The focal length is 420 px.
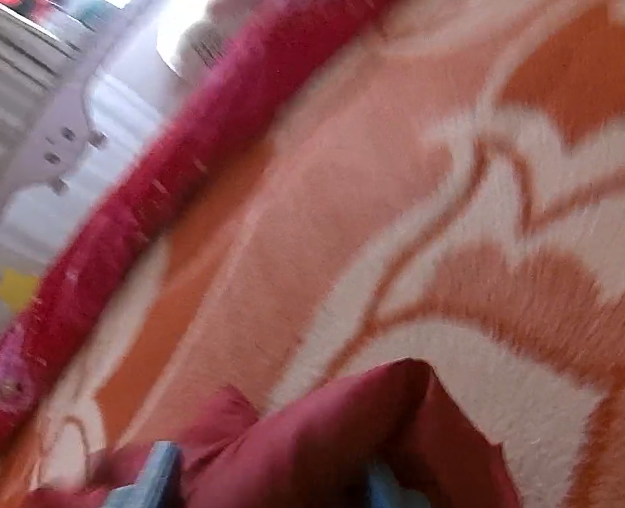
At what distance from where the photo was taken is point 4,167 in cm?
110.0

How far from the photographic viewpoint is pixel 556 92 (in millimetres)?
296

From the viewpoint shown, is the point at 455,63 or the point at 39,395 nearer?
the point at 455,63

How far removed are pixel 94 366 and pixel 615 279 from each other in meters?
0.73

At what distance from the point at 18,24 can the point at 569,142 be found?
2.06 m

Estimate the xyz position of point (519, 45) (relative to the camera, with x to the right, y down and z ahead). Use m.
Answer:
(0.220, -0.230, 0.363)

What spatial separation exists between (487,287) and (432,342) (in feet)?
0.16

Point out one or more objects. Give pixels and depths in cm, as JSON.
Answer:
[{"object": "grey bed rail", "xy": [50, 150], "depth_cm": 113.9}]

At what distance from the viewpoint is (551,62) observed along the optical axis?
31.8 cm

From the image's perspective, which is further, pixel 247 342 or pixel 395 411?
pixel 247 342

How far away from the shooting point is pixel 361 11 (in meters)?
0.68

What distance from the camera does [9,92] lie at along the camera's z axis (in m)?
1.49

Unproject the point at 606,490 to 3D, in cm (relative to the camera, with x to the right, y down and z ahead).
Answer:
(13.9, 9.4, 13.1)

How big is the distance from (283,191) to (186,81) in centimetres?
90.8

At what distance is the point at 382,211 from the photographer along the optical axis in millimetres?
357

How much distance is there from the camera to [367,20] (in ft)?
2.23

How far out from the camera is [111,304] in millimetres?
756

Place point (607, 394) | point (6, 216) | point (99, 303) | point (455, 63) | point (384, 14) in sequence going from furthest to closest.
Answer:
point (6, 216) → point (99, 303) → point (384, 14) → point (455, 63) → point (607, 394)
